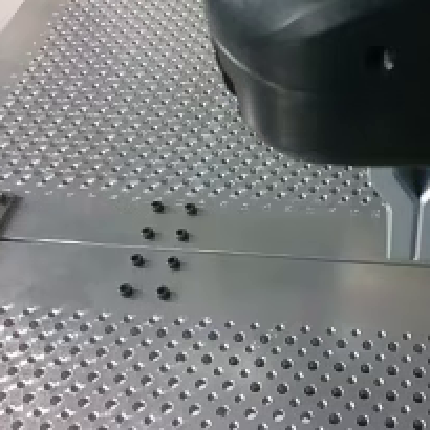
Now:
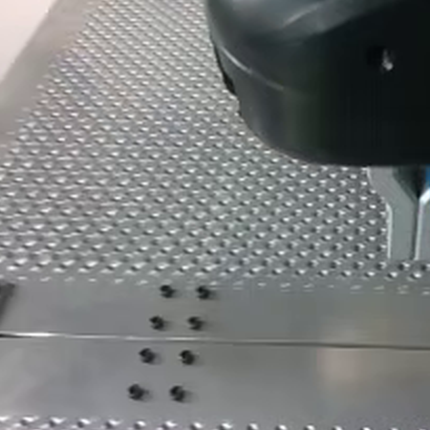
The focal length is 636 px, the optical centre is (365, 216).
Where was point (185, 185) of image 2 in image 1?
[179, 115]
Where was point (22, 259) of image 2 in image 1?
[27, 175]
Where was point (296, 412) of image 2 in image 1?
[270, 313]
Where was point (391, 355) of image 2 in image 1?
[360, 268]
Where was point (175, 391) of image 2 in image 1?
[161, 291]
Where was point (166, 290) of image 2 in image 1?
[158, 206]
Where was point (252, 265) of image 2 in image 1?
[237, 187]
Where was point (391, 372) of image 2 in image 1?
[359, 282]
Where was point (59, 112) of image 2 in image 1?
[66, 46]
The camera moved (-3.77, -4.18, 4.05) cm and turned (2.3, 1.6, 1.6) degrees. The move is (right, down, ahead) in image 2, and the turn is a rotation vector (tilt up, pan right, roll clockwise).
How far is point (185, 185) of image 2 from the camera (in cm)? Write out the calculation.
In image 1: (179, 115)
Lens distortion: small
Corrected for the turn = (179, 115) rotated by (-2.3, -1.6, -1.6) degrees = (158, 146)
Parallax in y = 146 − 185 = -39 px
Pixels from centre = 146 − 216 = -70 px
Depth = (focal length × move down − pixels from centre × move ahead) / parallax = (636 × (-4.18) − (-70) × 4.05) / (-39) = (-2658.48 − (-283.5)) / (-39) = -2374.98 / (-39) = 60.9 cm
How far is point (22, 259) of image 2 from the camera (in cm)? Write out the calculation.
In image 1: (27, 175)
Lens distortion: small
Corrected for the turn = (27, 175) rotated by (-2.3, -1.6, -1.6) degrees = (4, 210)
Parallax in y = 210 − 259 = -49 px
Pixels from centre = 210 − 216 = -6 px
Depth = (focal length × move down − pixels from centre × move ahead) / parallax = (636 × (-4.18) − (-6) × 4.05) / (-49) = (-2658.48 − (-24.3)) / (-49) = -2634.18 / (-49) = 53.8 cm
